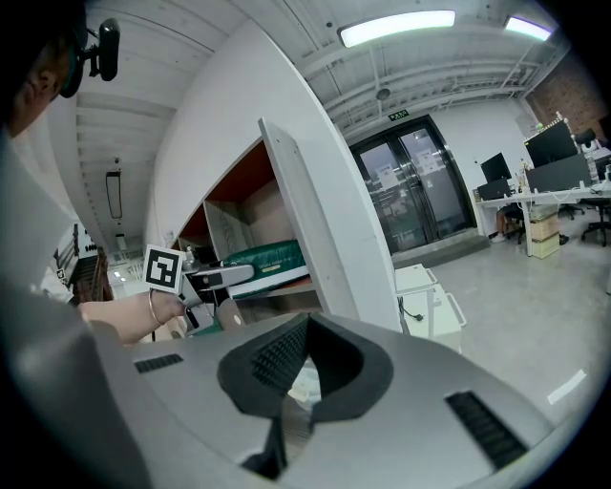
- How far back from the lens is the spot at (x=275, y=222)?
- 0.391 m
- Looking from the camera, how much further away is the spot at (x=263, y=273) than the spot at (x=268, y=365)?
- 0.177 m
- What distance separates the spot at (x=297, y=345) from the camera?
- 0.088 m
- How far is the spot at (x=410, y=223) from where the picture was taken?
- 2.446 m
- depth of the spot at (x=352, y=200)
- 0.290 m
